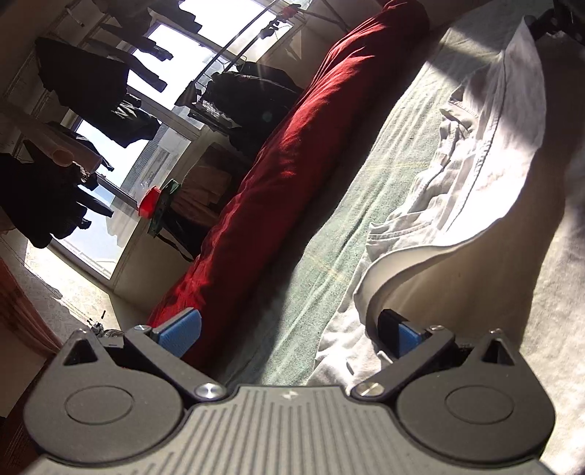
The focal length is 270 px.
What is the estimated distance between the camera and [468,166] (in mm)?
190

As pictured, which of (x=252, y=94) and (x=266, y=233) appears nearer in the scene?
(x=266, y=233)

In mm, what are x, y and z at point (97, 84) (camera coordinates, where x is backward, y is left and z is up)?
(-1110, 1156, 981)

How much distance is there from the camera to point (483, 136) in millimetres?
183

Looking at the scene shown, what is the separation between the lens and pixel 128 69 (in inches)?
41.47

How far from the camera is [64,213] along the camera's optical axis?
136.8cm

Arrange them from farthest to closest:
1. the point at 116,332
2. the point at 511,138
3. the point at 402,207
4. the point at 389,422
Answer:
the point at 116,332
the point at 402,207
the point at 511,138
the point at 389,422

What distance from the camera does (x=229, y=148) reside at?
1.819 metres

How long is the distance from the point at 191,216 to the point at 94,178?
105.2 cm

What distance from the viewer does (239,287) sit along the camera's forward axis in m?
0.507

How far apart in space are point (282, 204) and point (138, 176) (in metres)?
2.076

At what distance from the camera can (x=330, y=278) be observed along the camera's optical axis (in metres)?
0.312

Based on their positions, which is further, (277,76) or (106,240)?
(106,240)

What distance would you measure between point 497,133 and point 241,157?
1.797 metres

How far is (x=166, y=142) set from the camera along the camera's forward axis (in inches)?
81.10

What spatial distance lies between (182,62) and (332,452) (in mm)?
2690

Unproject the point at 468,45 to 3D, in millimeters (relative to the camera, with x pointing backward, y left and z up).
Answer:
(-295, -309, 350)

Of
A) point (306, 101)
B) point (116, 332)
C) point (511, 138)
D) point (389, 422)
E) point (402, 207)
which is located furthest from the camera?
point (116, 332)

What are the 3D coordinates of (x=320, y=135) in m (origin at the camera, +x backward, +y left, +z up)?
(-0.497, -0.059, 0.218)

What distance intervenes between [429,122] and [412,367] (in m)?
0.328

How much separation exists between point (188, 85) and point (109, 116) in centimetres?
54.8

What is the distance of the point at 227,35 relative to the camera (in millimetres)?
1937

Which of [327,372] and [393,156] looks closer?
[327,372]
